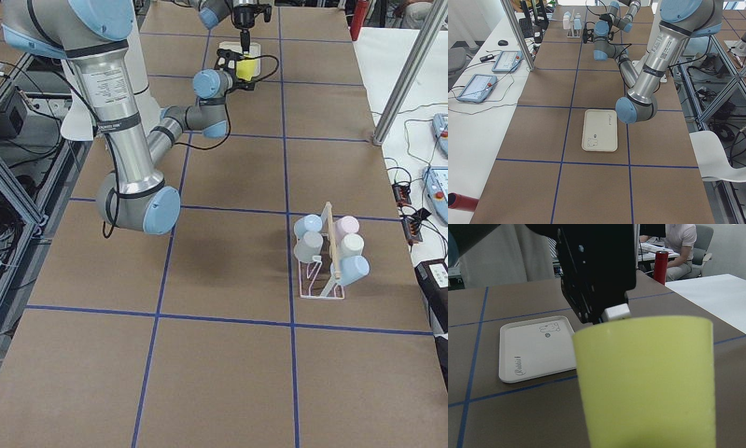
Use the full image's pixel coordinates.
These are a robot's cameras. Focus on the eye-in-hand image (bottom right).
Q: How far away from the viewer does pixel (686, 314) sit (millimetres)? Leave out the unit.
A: 892
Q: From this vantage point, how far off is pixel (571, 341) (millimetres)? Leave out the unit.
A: 757
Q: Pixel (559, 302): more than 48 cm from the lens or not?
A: Yes.
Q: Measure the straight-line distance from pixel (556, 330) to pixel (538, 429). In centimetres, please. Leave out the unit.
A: 38.6
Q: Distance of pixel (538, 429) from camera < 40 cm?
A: No.
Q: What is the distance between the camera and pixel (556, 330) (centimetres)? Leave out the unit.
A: 81.3
